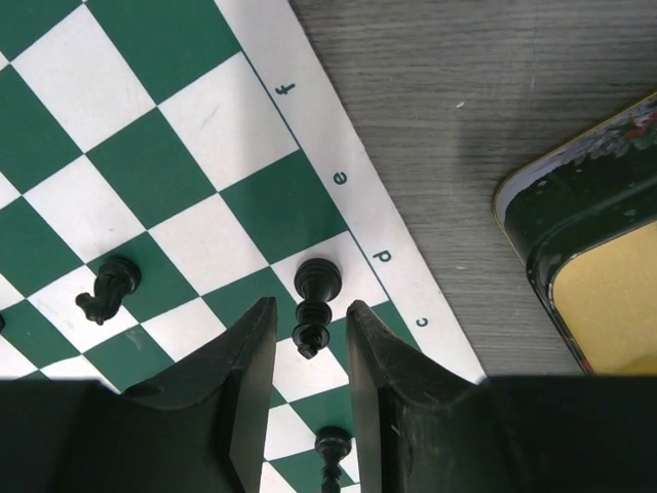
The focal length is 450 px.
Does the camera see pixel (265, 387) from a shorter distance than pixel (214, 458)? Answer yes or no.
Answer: no
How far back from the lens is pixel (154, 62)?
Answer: 148 millimeters
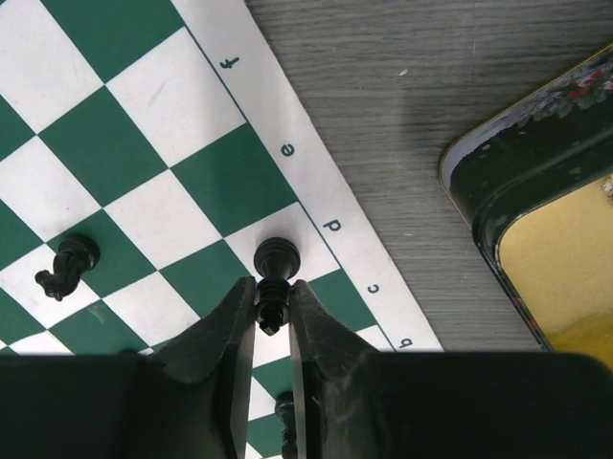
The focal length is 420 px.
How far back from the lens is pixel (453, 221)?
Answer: 170 millimeters
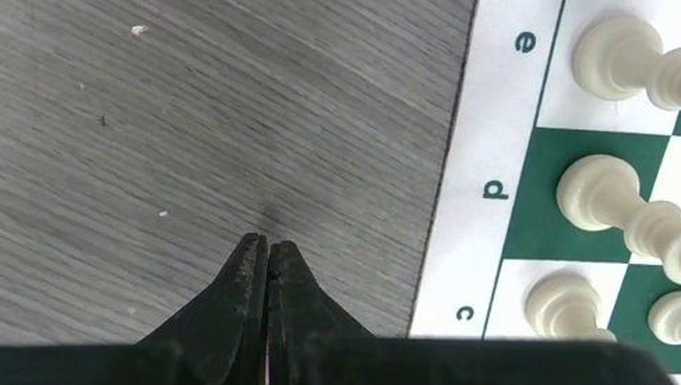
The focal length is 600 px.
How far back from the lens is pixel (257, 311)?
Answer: 97 millimeters
